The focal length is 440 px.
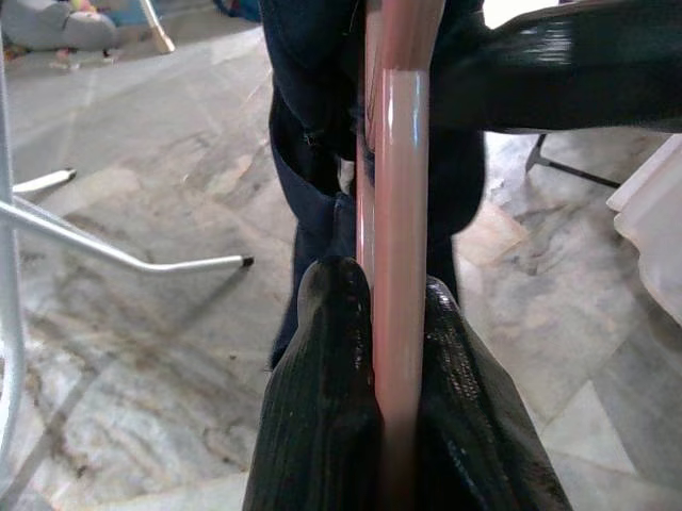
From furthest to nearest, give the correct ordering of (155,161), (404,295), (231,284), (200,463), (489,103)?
1. (155,161)
2. (231,284)
3. (200,463)
4. (489,103)
5. (404,295)

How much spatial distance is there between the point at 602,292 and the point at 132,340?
3.377 ft

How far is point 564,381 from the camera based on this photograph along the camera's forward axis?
0.857 m

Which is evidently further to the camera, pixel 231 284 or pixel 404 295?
pixel 231 284

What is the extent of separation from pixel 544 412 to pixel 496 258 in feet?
1.217

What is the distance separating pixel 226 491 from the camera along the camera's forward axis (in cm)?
67.9

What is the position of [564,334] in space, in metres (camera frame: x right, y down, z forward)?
(0.464, 0.168, 0.923)

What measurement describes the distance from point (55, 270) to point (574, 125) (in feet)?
3.452

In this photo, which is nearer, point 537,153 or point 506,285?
point 506,285

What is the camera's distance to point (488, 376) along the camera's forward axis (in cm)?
6.3

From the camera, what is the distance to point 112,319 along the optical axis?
851 millimetres

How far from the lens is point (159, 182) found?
1.103 meters

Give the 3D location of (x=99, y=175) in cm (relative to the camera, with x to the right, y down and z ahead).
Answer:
(-63.5, -20.8, 110.3)

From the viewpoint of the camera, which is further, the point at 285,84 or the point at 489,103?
the point at 285,84

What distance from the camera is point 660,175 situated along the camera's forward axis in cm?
86.8

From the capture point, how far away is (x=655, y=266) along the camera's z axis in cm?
93.8

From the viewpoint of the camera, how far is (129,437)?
72.1 centimetres

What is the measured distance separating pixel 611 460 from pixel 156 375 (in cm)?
83.8

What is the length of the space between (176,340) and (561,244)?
0.933 m

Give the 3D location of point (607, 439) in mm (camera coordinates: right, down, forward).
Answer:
(483, 339, 800)

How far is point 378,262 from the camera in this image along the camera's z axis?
62 mm

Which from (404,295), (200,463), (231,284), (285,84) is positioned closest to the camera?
(404,295)

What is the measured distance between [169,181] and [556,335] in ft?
3.246
